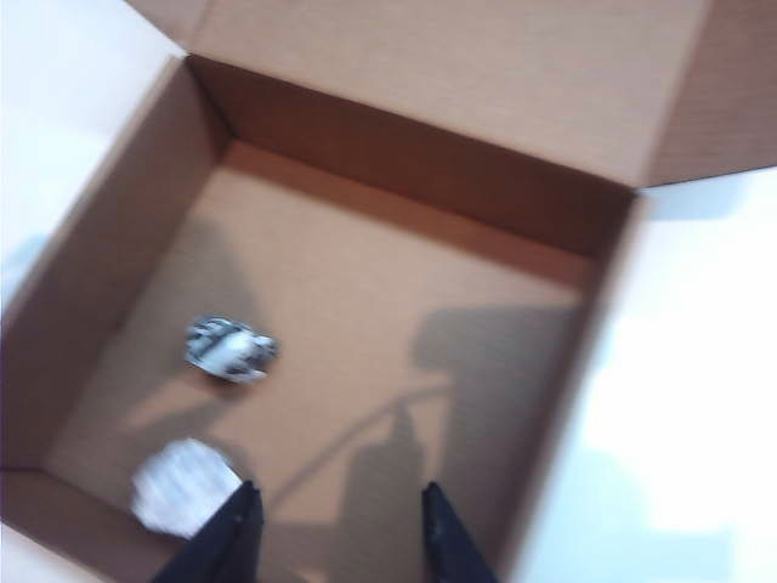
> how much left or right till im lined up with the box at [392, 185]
Right by 4 millimetres
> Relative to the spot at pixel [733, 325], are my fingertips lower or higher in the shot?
Lower
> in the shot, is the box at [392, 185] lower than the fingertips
No
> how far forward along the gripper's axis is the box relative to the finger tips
192 millimetres
